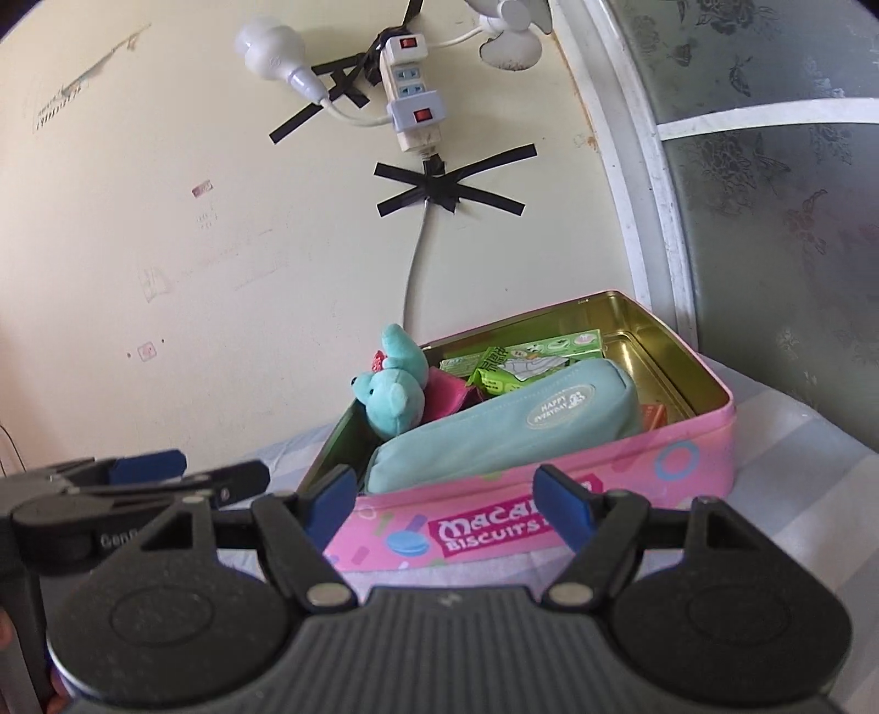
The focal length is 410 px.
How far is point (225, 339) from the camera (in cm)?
51.5
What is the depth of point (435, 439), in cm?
32.1
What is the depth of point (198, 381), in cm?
52.8
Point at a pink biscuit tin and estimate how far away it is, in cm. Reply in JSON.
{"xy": [483, 517], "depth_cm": 23.2}
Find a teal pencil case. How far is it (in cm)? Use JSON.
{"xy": [581, 407], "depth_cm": 27.0}
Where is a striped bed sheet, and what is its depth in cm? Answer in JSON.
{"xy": [791, 445], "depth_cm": 21.7}
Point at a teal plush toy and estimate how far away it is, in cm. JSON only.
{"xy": [391, 392], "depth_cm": 36.6}
